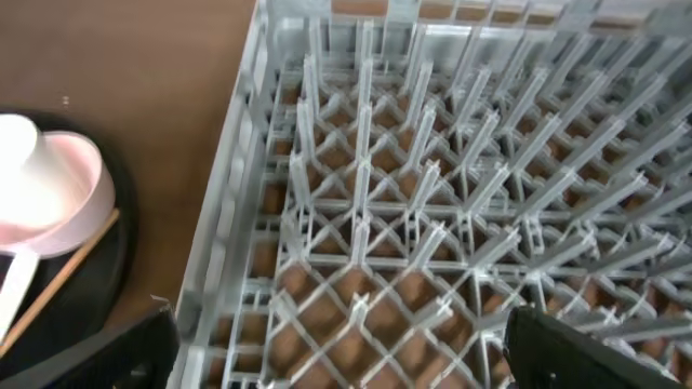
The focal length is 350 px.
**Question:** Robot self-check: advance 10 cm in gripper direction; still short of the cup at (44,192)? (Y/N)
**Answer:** Y

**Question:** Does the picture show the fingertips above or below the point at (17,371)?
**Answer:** Above

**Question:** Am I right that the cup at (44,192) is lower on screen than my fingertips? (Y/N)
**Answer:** N

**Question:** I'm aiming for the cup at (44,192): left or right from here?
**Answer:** Left

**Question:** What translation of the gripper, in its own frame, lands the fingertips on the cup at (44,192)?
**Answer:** Left by 25.2 cm; down by 5.0 cm; forward by 19.3 cm

